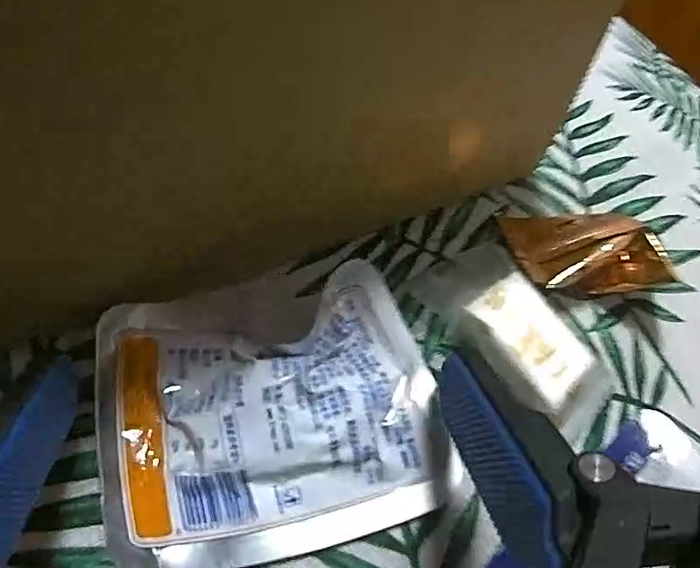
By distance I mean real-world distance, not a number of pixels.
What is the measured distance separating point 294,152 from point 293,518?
0.083 metres

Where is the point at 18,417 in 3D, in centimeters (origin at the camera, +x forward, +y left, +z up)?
(8.2, 5.8, -2.6)

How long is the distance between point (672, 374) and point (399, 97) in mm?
132

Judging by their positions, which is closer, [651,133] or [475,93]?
[475,93]

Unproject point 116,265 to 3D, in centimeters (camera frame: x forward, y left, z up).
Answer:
(11.7, 5.3, 0.4)

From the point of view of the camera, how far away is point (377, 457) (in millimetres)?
123

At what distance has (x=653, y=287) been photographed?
179 mm

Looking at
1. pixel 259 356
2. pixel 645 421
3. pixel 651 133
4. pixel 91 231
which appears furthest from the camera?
pixel 651 133

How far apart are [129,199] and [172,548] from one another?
79 millimetres

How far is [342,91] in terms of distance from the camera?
105mm

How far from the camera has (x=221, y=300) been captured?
148mm

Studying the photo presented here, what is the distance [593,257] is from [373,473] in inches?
3.69

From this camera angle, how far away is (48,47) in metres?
0.062

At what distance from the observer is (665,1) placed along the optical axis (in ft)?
3.390

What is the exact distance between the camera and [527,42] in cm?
12.3

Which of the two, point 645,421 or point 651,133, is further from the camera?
point 651,133

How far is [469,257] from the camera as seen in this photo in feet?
0.542

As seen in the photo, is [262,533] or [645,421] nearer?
[262,533]

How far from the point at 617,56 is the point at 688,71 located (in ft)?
3.668

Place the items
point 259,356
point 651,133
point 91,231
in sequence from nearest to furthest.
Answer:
point 91,231
point 259,356
point 651,133

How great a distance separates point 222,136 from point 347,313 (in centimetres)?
5.5

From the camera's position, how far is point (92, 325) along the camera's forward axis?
13.5 cm

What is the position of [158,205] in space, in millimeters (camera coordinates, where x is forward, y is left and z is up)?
(107, 40, 16)
